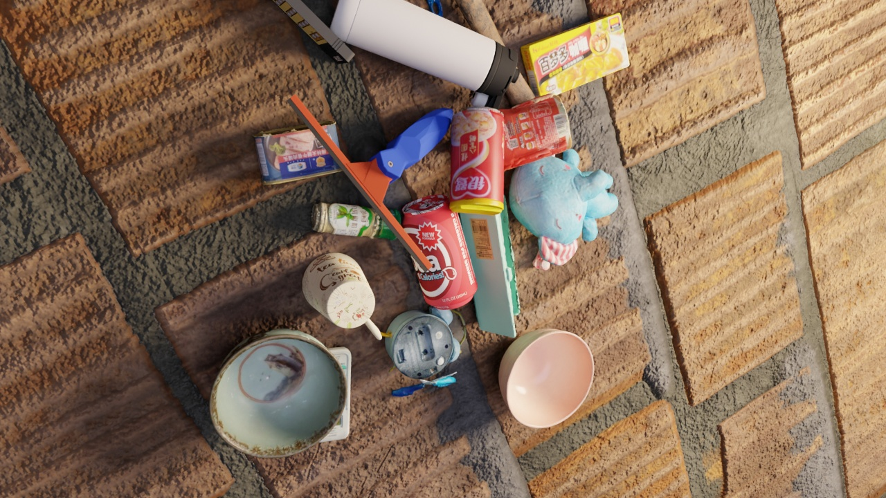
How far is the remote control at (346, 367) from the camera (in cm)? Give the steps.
Edge pixels: (343, 347), (334, 440)
Real span across the line of sight ≈ 12.8 cm
Apparent span = √((343 − 334)² + (440 − 347)²) = 93 px
Focal length ≈ 640 px
Distance = focal length × real span ÷ apparent span = 640 × 12.8 ÷ 93 = 88.1 cm
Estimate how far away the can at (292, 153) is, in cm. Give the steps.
Edge pixels: (258, 157), (339, 144)
Real span across the line of sight ≈ 9.6 cm
Apparent span = √((339 − 258)² + (157 − 144)²) = 82 px
Distance = focal length × real span ÷ apparent span = 640 × 9.6 ÷ 82 = 74.9 cm
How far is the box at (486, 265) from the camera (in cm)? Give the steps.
Edge pixels: (483, 214), (501, 335)
Real span across the line of sight ≈ 16.8 cm
Apparent span = √((501 − 483)² + (335 − 214)²) = 122 px
Distance = focal length × real span ÷ apparent span = 640 × 16.8 ÷ 122 = 88.1 cm
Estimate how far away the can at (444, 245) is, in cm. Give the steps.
Edge pixels: (423, 197), (455, 308)
Real span across the line of sight ≈ 15.4 cm
Apparent span = √((455 − 423)² + (308 − 197)²) = 116 px
Distance = focal length × real span ÷ apparent span = 640 × 15.4 ÷ 116 = 85.0 cm
